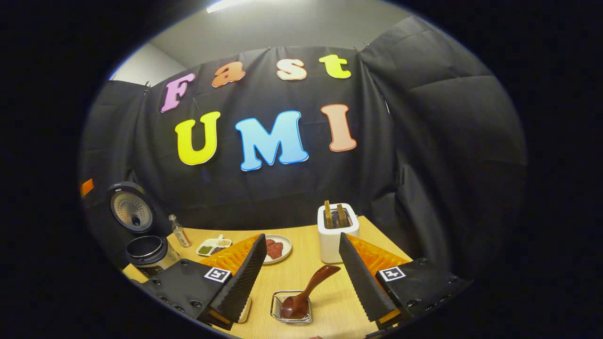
> The spot at pixel (294, 180) vs the white toaster near (337, 230): is the first one farther from the camera? True or false?
true
> For this image, determine the depth of the spot at pixel (295, 213). No need to be exact.
81 cm
> Which object has the greater depth, the spot at pixel (407, 220) or the wooden table near (301, 268)?
the spot at pixel (407, 220)
> From this vantage point, how far off is the spot at pixel (429, 197)? No need to be exact.
54 cm
> How far away does the spot at pixel (329, 142) sit from the point where this was shot? No need to be exact.
79 cm
> What's the camera's distance to the spot at pixel (255, 159)? No need to be exact.
76 cm
> If I'm looking through this camera, how far away is the spot at pixel (376, 224)? No need to be exact.
81 cm
